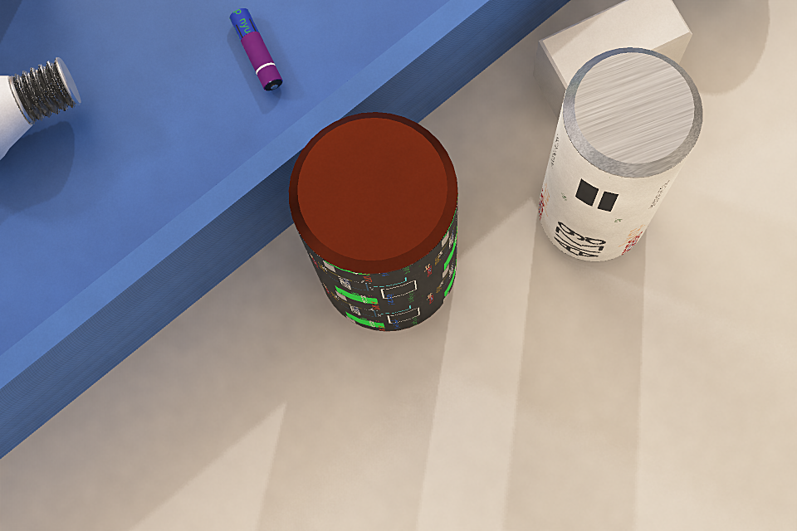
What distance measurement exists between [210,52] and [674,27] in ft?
0.759

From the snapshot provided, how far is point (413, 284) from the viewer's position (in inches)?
18.80

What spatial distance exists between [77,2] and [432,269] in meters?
0.263

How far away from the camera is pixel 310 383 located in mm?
555

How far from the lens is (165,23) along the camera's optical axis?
1.975 feet

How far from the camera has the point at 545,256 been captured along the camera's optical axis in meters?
0.565

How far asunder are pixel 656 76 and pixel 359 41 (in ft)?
0.645

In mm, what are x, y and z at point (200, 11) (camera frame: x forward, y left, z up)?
(603, 102, 132)

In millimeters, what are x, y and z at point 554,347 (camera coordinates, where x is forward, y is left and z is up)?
(554, -74, -39)

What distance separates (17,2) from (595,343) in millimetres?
345

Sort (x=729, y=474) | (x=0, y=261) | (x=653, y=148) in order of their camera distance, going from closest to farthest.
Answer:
(x=653, y=148) → (x=729, y=474) → (x=0, y=261)

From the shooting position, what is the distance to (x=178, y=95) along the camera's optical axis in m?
0.591

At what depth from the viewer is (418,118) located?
0.580 metres

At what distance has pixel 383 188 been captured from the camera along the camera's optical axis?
1.473 ft

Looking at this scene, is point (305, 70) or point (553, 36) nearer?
point (553, 36)

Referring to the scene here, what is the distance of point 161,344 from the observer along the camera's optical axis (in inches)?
22.15

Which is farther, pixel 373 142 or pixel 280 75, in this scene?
pixel 280 75

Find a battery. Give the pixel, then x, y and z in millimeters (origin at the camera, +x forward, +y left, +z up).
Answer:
[256, 49], at (585, 71, 109)
